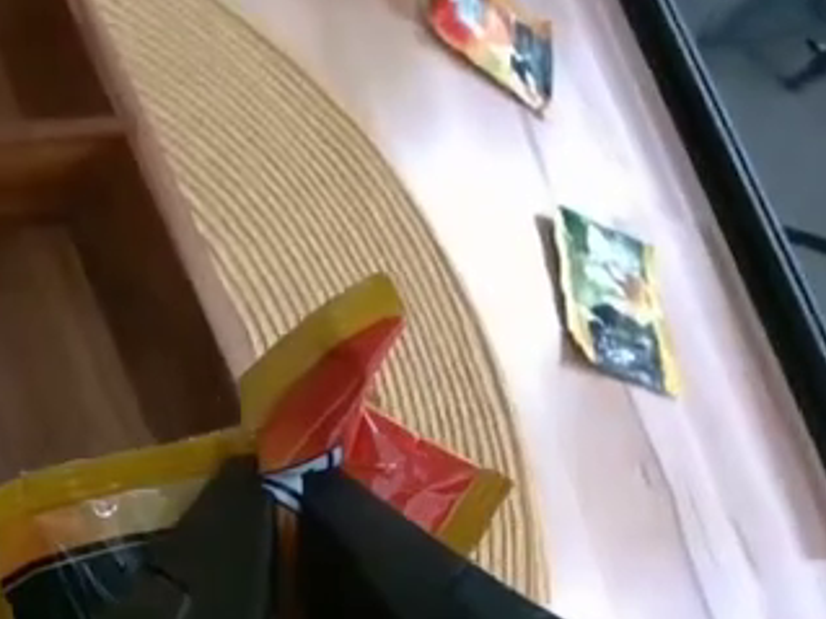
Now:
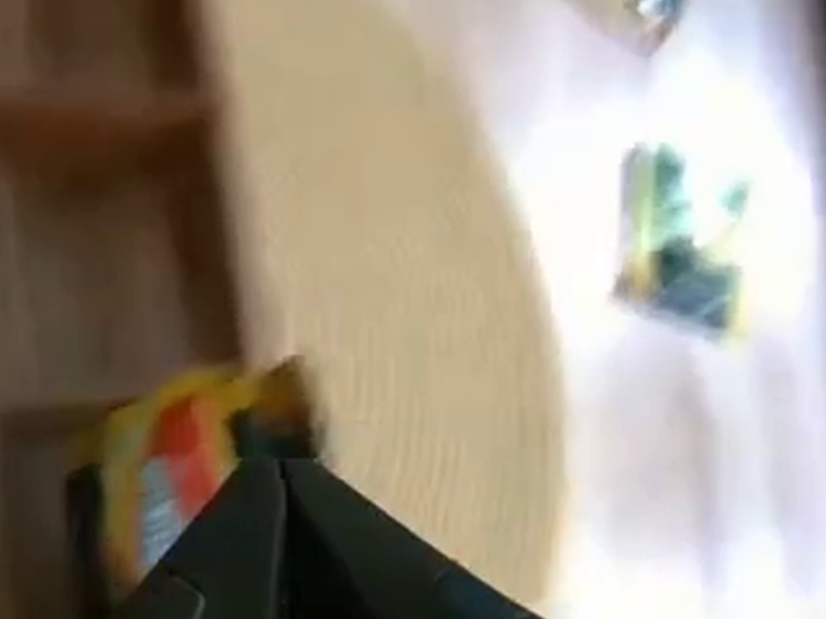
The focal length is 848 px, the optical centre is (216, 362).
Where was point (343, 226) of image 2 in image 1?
[292, 307]
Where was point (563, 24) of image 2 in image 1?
[456, 93]
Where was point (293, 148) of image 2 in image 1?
[226, 224]
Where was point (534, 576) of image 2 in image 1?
out of view
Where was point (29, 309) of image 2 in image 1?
out of view
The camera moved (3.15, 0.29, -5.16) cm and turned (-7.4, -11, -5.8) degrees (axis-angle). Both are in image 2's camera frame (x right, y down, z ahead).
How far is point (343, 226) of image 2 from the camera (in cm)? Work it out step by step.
In image 1: (292, 307)
Lens distortion: small
With the camera's turn undone = (292, 307) rotated by (7.4, 11, 5.8) degrees = (475, 208)
Disparity in x = 475 - 343 = 132 px
Pixels from centre = 475 - 216 = 259 px
Depth = (focal length × move right - pixels from centre × move ahead) / disparity = (848 × 3.15 - 259 × (-5.16)) / 132 = (2671.2 - (-1336.44)) / 132 = 4007.64 / 132 = 30.4 cm
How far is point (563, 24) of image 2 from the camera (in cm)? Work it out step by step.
In image 1: (456, 93)
Lens distortion: small
With the camera's turn undone = (456, 93) rotated by (7.4, 11, 5.8) degrees = (700, -24)
Disparity in x = 700 - 563 = 137 px
Pixels from centre = 700 - 216 = 484 px
Depth = (focal length × move right - pixels from centre × move ahead) / disparity = (848 × 3.15 - 484 × (-5.16)) / 137 = (2671.2 - (-2497.44)) / 137 = 5168.64 / 137 = 37.7 cm
